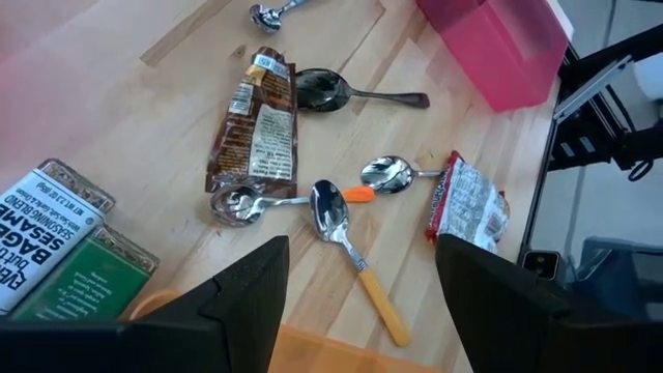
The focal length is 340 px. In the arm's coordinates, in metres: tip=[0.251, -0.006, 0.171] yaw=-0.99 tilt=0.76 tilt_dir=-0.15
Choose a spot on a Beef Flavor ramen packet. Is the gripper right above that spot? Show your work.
Beef Flavor ramen packet: at (470, 206)
Where the gripper would land: (222, 252)
Offset right in the image: about 0.274 m
Offset up in the image: about 0.052 m
Image right, in the arm's axes = (cos(yaw), sin(yaw)) = (cos(-0.99), sin(-0.99)) = (0.549, -0.836)
Image up, in the arm's axes = (-sin(yaw), cos(yaw)) = (0.836, 0.549)
Move = offset right * image right + offset up * image up = 0.274 * (0.549, -0.836) + 0.052 * (0.836, 0.549) = (0.194, -0.201) m
Goal = tip + move = (0.251, -0.006) + (0.194, -0.201) = (0.445, -0.207) m
Length of the move = sqrt(0.194^2 + (-0.201)^2) = 0.279 m
Lined up (within 0.02 m)? 0.279 >= 0.02, so no
